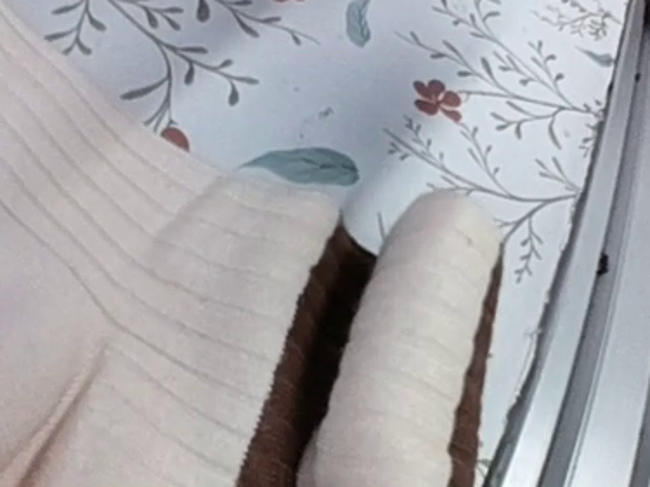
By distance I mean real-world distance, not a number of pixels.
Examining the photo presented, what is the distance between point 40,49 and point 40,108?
0.019 metres

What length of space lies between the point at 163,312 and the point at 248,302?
15mm

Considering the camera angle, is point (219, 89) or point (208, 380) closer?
point (208, 380)

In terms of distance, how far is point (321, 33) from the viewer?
0.174 meters

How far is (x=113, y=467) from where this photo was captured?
0.084 meters

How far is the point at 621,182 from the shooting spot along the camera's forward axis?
19.9 centimetres

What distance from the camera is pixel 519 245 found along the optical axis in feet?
0.528

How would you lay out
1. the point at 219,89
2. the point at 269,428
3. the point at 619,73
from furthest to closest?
the point at 619,73 → the point at 219,89 → the point at 269,428

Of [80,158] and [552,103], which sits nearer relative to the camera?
[80,158]

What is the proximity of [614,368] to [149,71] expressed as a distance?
0.150 metres

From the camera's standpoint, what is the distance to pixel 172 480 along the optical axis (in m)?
0.086

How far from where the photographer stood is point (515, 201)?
0.556 feet

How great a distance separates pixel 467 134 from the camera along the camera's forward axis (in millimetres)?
176

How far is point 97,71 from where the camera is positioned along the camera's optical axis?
136 mm

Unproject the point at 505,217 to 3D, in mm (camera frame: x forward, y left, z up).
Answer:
(164, -52, 8)

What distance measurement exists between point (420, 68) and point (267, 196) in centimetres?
9.0

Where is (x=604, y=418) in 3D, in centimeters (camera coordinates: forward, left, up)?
(14.1, -7.4, -4.7)

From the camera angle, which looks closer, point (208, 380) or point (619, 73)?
point (208, 380)

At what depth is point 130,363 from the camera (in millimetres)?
95

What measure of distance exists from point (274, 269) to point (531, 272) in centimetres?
8.2

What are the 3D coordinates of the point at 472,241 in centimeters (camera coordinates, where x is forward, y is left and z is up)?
(10.3, -2.6, 0.0)

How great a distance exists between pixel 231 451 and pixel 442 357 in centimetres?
3.8

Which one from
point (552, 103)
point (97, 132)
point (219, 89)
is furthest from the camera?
point (552, 103)
